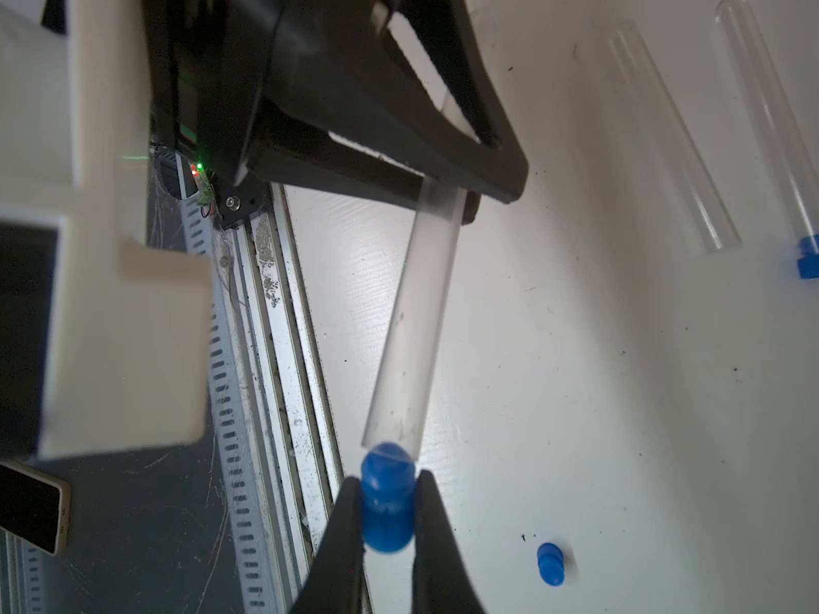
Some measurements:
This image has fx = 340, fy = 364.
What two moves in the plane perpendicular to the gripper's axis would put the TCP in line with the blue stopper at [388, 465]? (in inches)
Roughly 0.1 inches to the right and 0.6 inches up.
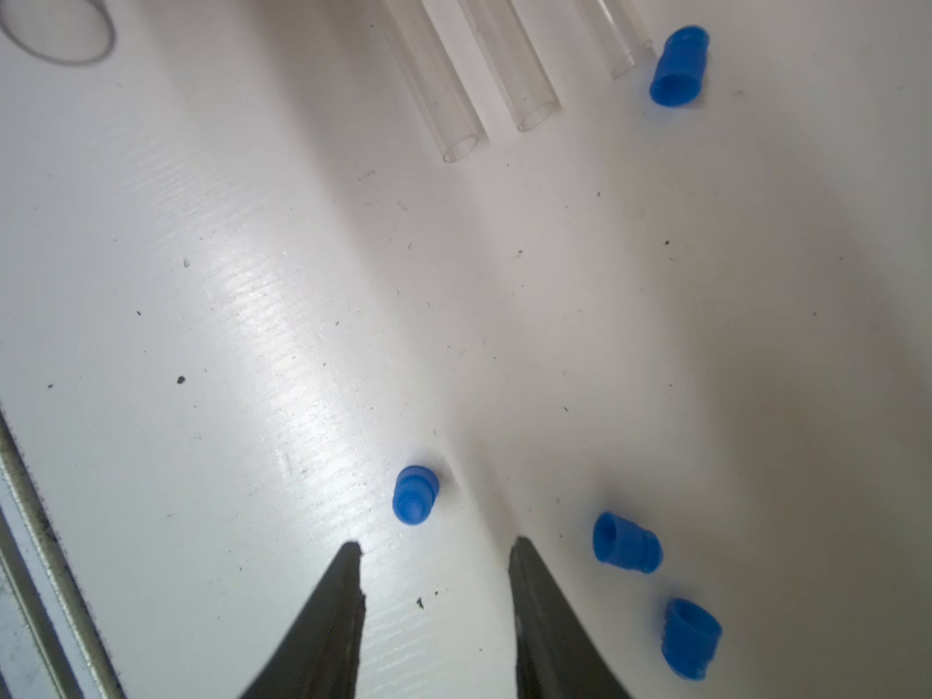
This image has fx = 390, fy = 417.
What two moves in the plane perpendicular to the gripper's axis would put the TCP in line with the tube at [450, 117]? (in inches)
Roughly 0.3 inches to the right and 3.6 inches up.
